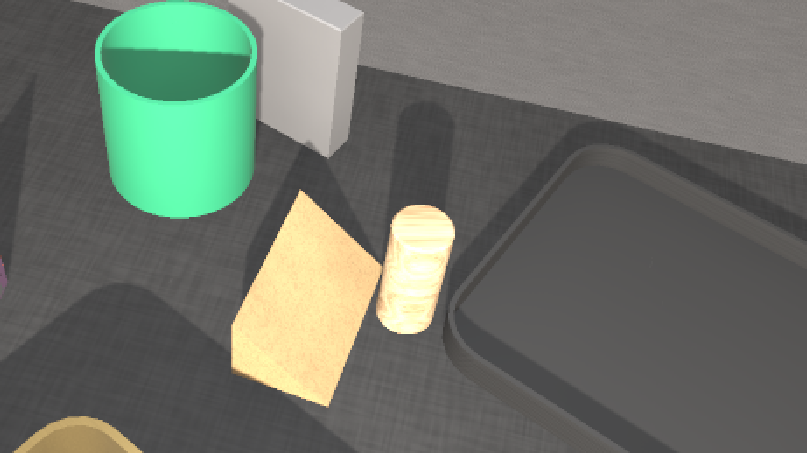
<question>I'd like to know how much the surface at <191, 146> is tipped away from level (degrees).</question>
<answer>approx. 90 degrees</answer>
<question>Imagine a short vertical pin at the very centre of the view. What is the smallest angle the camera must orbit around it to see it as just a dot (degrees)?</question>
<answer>approx. 41 degrees</answer>
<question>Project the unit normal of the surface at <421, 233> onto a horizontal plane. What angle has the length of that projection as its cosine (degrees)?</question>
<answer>approx. 90 degrees</answer>
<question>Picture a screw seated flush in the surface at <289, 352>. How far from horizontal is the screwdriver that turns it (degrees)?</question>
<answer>approx. 51 degrees</answer>
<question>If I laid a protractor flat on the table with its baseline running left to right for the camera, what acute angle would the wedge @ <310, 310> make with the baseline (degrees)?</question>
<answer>approx. 74 degrees</answer>
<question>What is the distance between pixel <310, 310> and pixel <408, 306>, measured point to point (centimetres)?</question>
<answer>approx. 5 cm</answer>
